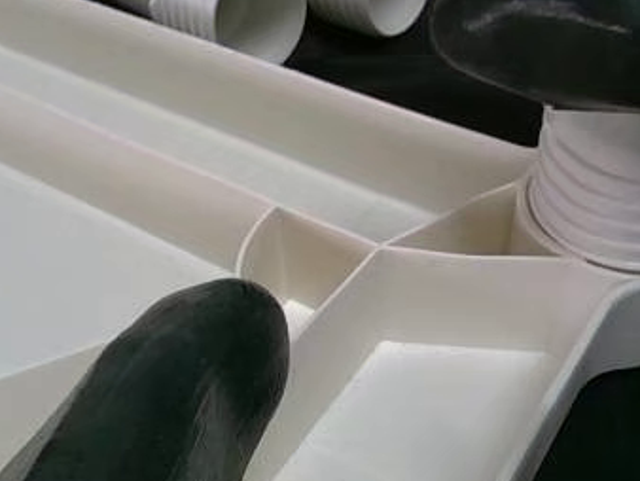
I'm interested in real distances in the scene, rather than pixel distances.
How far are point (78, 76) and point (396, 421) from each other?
0.18 metres

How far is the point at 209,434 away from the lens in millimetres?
74

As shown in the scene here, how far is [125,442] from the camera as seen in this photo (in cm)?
6.5

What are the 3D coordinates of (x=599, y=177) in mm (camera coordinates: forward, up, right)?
(167, 14, 63)

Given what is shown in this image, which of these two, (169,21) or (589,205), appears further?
(169,21)

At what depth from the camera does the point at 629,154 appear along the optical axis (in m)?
0.16

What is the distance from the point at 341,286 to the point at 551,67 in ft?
0.21

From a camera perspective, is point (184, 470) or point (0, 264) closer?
point (184, 470)

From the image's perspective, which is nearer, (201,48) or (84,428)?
(84,428)

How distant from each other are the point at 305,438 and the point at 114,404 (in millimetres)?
108

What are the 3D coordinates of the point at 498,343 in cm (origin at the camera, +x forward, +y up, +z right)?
(18.0, -2.5, 4.3)

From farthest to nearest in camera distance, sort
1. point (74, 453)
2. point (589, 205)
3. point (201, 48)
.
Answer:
point (201, 48) > point (589, 205) > point (74, 453)

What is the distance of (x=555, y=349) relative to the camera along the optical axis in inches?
7.00

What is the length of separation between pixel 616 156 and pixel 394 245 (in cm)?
5.3

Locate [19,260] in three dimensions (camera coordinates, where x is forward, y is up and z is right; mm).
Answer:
(223, -6, -81)

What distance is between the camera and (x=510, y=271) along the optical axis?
0.17 meters

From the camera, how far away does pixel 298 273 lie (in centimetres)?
19.3

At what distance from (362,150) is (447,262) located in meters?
0.07

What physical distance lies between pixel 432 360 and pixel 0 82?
193 mm

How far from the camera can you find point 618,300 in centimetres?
17.1

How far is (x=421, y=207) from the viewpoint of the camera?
23.0cm

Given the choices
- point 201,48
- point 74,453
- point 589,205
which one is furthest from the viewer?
point 201,48

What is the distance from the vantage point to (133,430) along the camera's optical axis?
0.07 m
